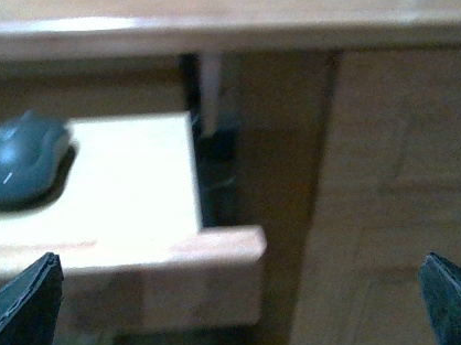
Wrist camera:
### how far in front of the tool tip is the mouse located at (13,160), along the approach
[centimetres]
15.0 cm

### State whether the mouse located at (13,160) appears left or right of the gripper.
Left

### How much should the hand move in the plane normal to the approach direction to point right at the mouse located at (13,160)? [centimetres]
Left by 11.8 cm / down by 5.3 cm

